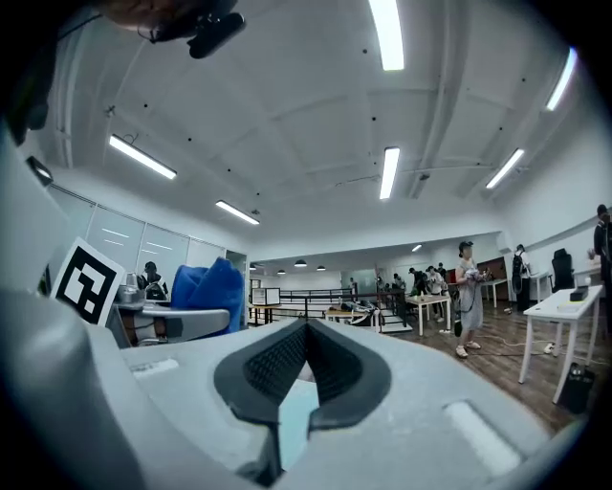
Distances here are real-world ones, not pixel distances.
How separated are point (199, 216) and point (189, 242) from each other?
78.3cm

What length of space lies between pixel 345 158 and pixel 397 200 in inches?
82.30

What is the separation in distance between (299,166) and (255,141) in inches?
41.76

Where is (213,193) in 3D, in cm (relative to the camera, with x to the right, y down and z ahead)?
(-256.5, -144.5, 337.5)

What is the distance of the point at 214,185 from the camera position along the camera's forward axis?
3090mm

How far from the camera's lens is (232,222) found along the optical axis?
432.5 cm

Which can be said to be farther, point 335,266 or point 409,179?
point 335,266

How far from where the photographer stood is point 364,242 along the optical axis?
374.0 centimetres

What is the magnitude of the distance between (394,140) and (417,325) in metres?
4.38

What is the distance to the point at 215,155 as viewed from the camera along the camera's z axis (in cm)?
236.9

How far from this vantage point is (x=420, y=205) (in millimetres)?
3420

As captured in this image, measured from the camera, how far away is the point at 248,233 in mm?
4874

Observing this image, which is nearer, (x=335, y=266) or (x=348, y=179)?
(x=348, y=179)

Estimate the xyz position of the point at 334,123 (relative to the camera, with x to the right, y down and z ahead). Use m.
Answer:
(0.434, -2.076, 1.981)

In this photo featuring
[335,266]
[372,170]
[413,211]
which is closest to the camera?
[372,170]

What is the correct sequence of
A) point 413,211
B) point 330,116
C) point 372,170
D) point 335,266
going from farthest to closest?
point 335,266
point 413,211
point 372,170
point 330,116

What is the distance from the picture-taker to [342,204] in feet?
13.72

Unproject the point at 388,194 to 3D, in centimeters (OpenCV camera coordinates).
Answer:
(150.1, -98.0, 241.4)

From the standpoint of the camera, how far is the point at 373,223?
3.78 meters

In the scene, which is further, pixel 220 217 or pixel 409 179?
pixel 220 217

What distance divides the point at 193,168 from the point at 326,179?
3.12m

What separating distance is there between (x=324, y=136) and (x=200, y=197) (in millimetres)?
3512

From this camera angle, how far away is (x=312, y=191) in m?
3.68
